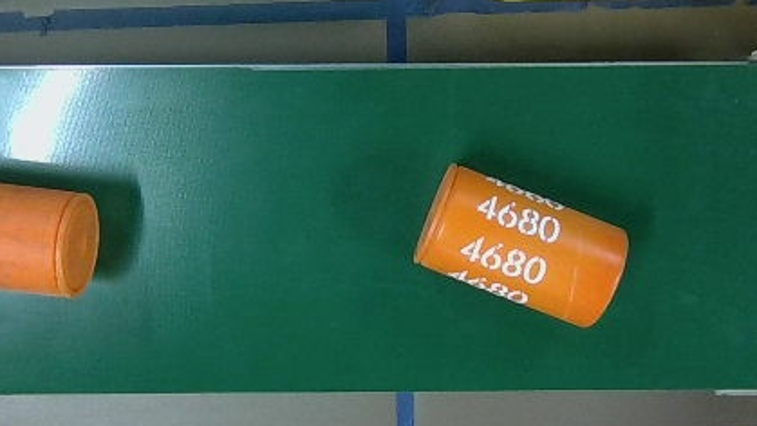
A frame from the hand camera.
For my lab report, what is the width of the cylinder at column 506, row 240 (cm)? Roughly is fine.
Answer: approximately 5 centimeters
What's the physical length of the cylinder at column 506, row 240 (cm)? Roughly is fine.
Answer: approximately 8 centimeters
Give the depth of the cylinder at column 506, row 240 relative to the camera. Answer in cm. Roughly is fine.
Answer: approximately 35 centimeters
